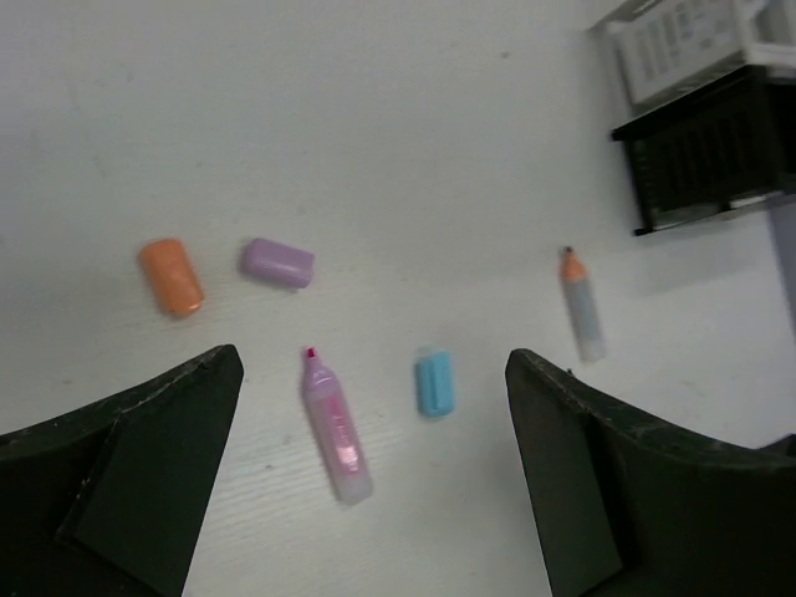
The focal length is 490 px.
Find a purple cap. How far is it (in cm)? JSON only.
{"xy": [269, 260], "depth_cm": 30.1}
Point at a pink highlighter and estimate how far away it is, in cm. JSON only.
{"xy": [330, 417], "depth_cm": 31.0}
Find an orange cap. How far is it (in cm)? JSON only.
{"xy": [164, 258], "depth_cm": 27.5}
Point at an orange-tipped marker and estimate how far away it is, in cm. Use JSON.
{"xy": [578, 292], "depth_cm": 42.7}
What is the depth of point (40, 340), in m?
0.256
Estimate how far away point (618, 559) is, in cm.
7.7
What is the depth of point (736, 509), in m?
0.052
